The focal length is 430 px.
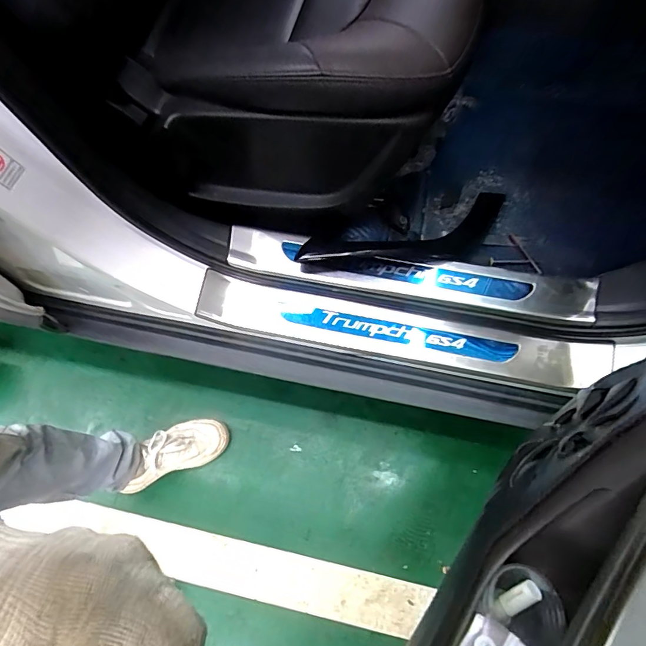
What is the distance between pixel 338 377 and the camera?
2.461 feet

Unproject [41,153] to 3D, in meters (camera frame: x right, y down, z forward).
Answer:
(-0.333, -0.201, 0.507)

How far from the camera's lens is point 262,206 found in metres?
0.691

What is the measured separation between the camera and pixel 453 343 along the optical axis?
0.669m

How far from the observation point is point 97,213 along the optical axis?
1.941 ft

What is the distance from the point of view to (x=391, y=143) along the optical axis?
58.7 centimetres

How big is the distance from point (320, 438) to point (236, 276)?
50.3 cm

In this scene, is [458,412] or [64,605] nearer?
[64,605]

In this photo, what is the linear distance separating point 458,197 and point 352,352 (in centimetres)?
36.9

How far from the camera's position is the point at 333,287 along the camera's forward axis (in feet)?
2.211

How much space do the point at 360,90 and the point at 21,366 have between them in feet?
3.555

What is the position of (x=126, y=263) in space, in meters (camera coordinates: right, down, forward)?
(-0.291, -0.088, 0.636)

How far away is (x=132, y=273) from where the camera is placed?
2.102 ft

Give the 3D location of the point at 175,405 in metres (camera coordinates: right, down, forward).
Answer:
(-0.367, 0.204, 1.065)

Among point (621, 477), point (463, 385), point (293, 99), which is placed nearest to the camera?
point (621, 477)

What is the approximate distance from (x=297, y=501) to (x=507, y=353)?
0.581m

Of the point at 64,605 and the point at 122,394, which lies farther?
the point at 122,394

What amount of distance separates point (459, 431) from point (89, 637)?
0.935 meters

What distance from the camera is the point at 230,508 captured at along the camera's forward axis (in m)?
0.967

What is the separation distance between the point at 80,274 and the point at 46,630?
570 mm

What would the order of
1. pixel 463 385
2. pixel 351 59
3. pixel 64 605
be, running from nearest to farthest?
pixel 64 605 → pixel 351 59 → pixel 463 385

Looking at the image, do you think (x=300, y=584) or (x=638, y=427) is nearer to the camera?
(x=638, y=427)

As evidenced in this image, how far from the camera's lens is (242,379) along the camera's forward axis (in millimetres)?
1098
